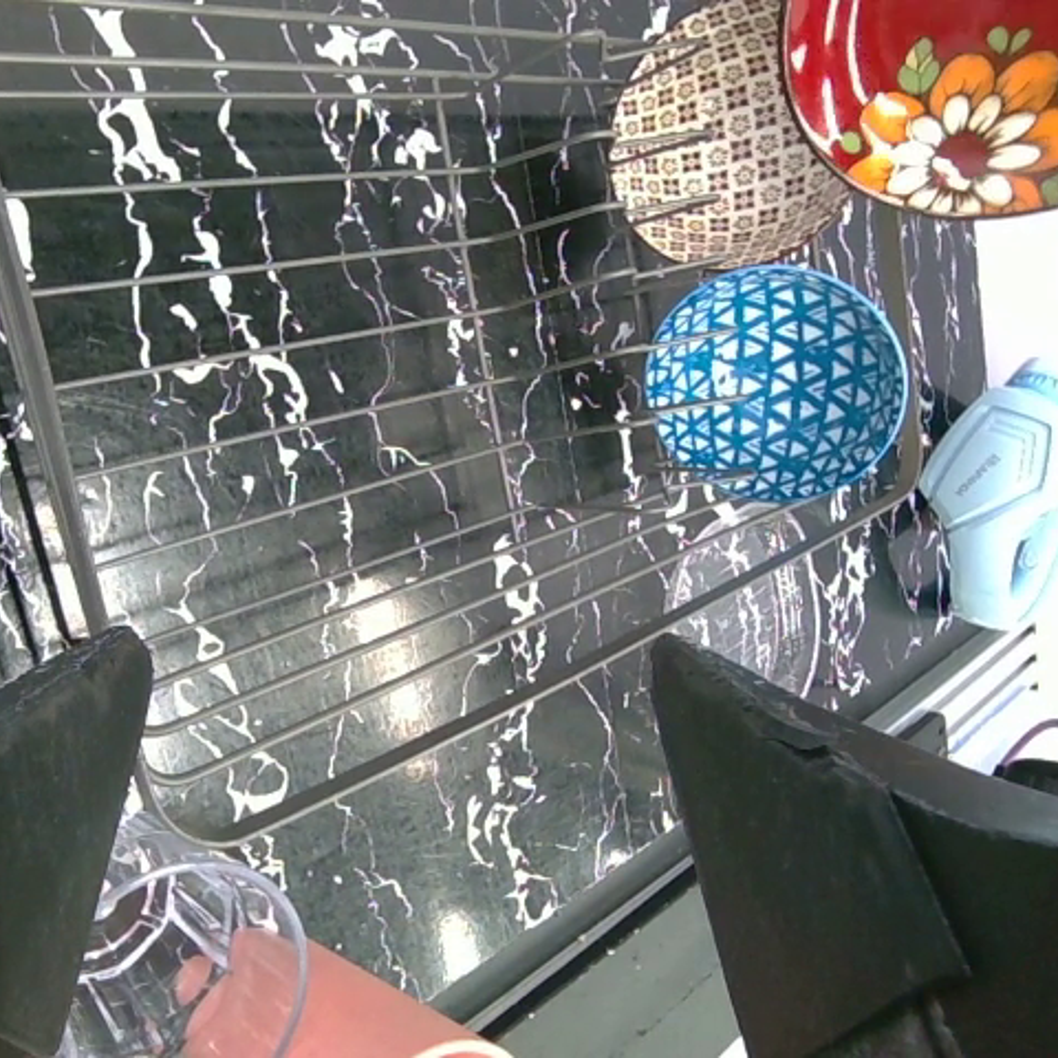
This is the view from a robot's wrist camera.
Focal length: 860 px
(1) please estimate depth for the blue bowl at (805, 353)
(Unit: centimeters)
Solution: Its depth is about 39.5 centimeters.
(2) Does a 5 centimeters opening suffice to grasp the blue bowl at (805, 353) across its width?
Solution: no
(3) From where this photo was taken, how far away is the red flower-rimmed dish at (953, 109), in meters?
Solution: Approximately 0.306 meters.
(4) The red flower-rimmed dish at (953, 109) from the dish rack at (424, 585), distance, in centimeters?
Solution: 27.3 centimeters or so.
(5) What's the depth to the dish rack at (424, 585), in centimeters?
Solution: About 39.2 centimeters.
